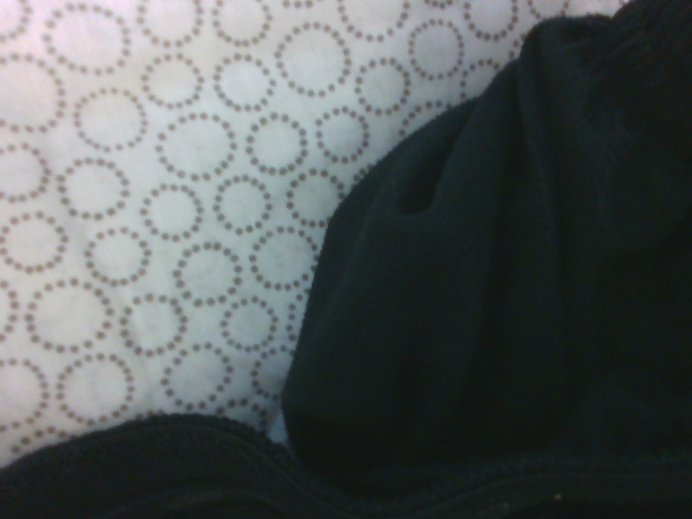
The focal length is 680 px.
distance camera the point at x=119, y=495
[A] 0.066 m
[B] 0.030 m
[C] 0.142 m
[C]
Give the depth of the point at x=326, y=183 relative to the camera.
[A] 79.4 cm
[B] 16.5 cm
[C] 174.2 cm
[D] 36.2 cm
[B]
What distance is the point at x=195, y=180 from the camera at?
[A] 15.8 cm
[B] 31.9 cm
[A]
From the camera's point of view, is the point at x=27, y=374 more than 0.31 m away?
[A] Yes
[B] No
[B]
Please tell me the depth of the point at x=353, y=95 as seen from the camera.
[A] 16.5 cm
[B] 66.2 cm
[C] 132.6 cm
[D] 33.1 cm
[A]
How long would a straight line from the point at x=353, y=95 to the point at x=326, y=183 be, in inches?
0.9 in
